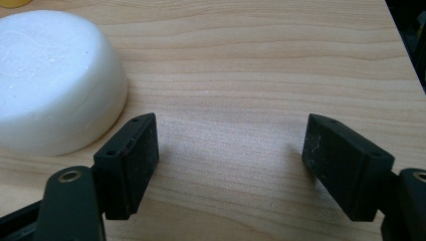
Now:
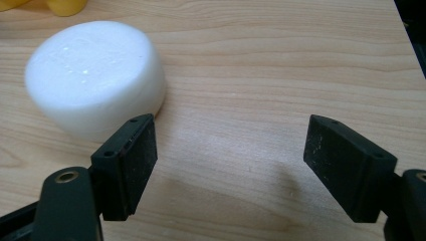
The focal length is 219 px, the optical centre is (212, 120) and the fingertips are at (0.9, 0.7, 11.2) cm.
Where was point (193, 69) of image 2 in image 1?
[161, 65]
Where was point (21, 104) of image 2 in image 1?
out of view
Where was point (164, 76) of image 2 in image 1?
[125, 74]
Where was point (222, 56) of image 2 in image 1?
[194, 49]
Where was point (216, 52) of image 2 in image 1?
[187, 45]
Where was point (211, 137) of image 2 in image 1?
[181, 142]
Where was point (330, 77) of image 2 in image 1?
[312, 69]
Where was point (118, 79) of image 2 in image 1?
[57, 81]
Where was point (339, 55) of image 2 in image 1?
[322, 44]
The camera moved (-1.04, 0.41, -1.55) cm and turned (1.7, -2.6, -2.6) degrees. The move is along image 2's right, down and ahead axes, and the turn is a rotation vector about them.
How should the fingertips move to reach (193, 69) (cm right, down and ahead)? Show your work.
In image 1: (161, 65)
Lens distortion: small
Without the rotation = (161, 65) rotated by (-1.7, 2.6, 2.6) degrees = (174, 70)
Shift in x = 174 - 193 = -19 px
Pixels from centre = 174 - 212 = -38 px
Depth = (focal length × move right - pixels from centre × move ahead) / shift = (219 × (-1.04) - (-38) × (-1.55)) / (-19) = (-227.76 - 58.9) / (-19) = -286.66 / (-19) = 15.1 cm
Right of the camera = (x - centre x) × depth / focal length = (193 - 212) × 15.1 / 219 = -1.3 cm
Down from the camera = (y - centre y) × depth / focal length = (69 - 120) × 15.1 / 219 = -3.5 cm
From the fingertips = (right, down, depth) - fingertips = (-1.3, -3.5, 15.1) - (0.9, 0.7, 11.2) = (-2.2, -4.2, 3.9) cm
Would closing now pinch that exact spot? no
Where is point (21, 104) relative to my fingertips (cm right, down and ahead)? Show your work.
In image 1: out of view, so can't triangulate
Depth ≈ 13.8 cm
Right of the camera ≈ -12.2 cm
Down from the camera ≈ -1.0 cm
From the fingertips = (right, down, depth) - fingertips = (-12.2, -1.0, 13.8) - (0.9, 0.7, 11.2) = (-13.1, -1.7, 2.6) cm
Would closing now pinch that exact spot? no
